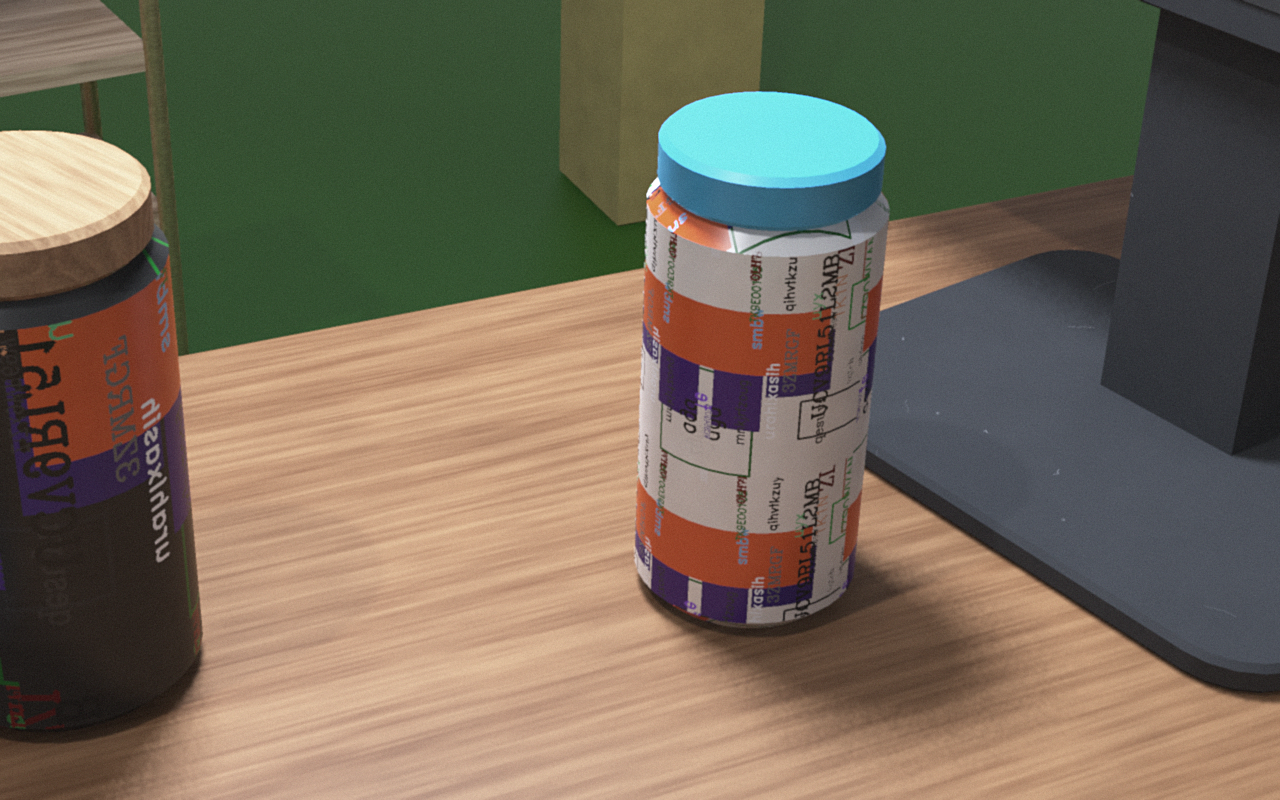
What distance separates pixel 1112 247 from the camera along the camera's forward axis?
0.836 meters

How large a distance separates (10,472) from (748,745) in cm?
20.1

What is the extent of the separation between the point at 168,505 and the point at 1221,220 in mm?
328

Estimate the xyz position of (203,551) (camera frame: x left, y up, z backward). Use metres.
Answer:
(0.129, -0.045, -0.640)

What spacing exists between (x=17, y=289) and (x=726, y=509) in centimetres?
19.8

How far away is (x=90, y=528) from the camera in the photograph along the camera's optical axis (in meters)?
0.534

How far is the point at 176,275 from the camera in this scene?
1.876 metres

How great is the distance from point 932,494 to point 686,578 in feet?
0.328

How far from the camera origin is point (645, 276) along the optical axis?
584mm

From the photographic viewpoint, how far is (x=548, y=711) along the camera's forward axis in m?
0.581

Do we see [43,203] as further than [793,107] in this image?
No

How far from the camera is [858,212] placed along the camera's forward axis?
21.90 inches

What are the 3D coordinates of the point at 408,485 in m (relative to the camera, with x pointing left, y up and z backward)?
(0.072, -0.027, -0.675)

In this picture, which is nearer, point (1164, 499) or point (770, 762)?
point (770, 762)

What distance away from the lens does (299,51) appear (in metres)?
3.379

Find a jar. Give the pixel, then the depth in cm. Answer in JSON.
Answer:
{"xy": [758, 355], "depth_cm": 56.4}

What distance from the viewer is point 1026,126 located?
126.34 inches

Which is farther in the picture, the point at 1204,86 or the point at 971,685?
the point at 1204,86
